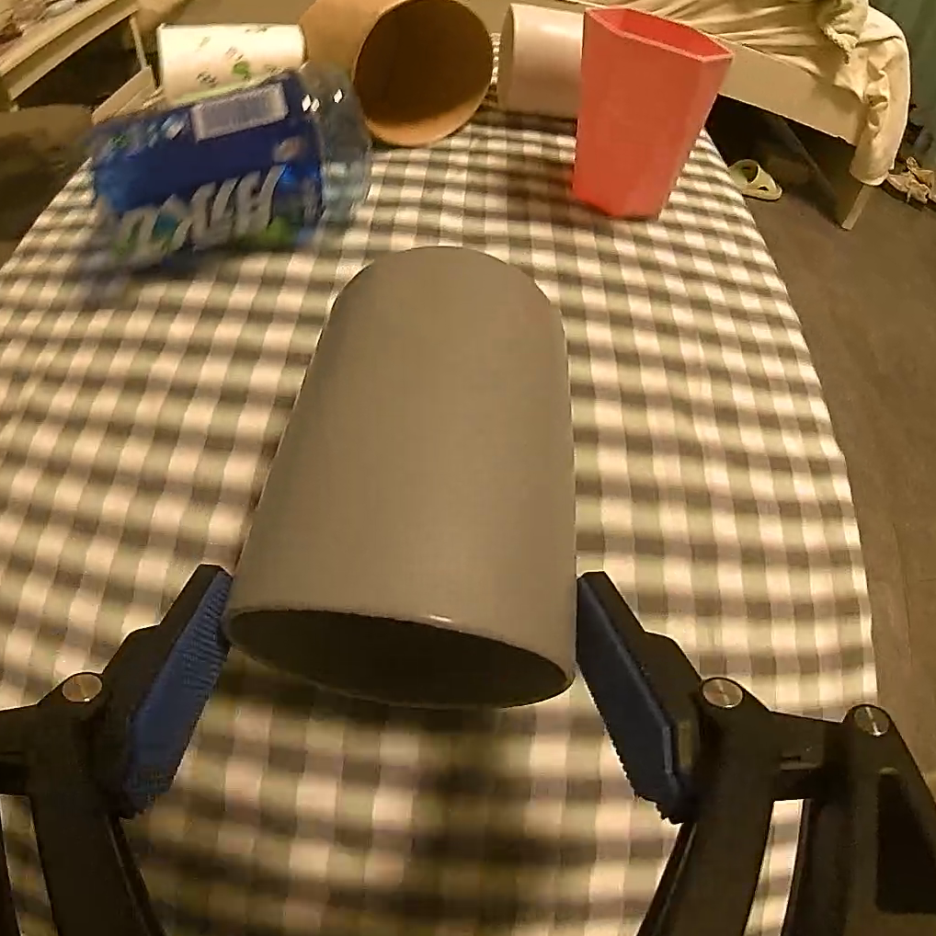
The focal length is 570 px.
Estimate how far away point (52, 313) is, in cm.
21.5
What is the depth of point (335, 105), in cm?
19.5
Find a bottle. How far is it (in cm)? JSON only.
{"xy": [221, 173], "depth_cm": 19.0}
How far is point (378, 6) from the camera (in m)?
0.216
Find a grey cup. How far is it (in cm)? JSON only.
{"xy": [432, 453], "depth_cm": 10.0}
